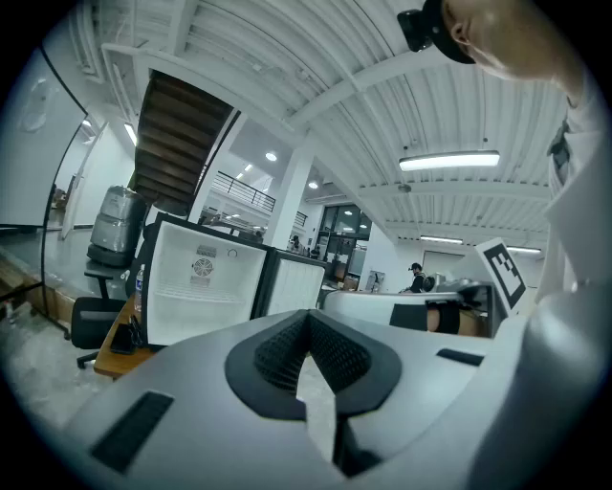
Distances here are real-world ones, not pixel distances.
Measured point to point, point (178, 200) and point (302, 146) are 2.25 m apart.
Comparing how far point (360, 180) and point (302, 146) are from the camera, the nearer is point (302, 146).
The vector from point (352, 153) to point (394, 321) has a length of 2.57 m.
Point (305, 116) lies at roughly 1.37 m from the camera.
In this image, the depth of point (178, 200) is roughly 1.96 m.
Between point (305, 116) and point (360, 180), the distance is 1.80 m.
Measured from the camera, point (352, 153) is 2.06 m away.
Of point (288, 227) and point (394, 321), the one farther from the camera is point (288, 227).
